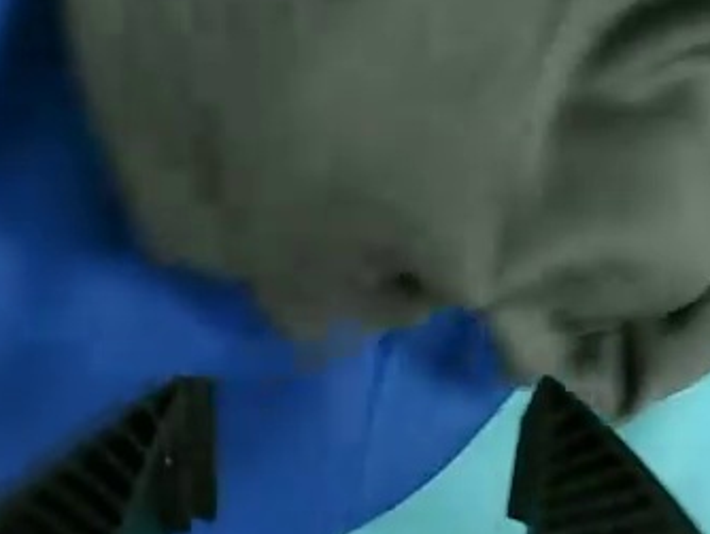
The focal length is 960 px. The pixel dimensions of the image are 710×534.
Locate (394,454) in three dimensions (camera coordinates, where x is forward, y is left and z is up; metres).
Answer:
(0.179, -0.007, -0.034)

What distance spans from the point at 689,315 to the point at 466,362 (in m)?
0.039

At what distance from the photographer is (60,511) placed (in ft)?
0.329

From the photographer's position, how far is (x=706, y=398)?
20.6 centimetres

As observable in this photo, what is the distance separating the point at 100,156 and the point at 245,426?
5.5 cm

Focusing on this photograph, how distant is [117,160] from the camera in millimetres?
164

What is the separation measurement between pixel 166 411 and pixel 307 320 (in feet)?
0.174

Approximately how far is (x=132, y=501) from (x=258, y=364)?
2.76 inches

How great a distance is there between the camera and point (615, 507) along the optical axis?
10.5 cm

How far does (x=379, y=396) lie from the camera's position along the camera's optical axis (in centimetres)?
17.7

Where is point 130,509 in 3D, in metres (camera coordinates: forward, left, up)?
(0.102, 0.024, -0.026)

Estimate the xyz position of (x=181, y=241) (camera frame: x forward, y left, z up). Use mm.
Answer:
(168, 30, 4)

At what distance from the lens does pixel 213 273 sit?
6.74 inches

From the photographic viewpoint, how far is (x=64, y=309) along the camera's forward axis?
0.542 ft

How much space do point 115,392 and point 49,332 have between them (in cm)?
1.6

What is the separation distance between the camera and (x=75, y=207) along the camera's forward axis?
0.548 ft

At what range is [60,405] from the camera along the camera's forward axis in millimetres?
169
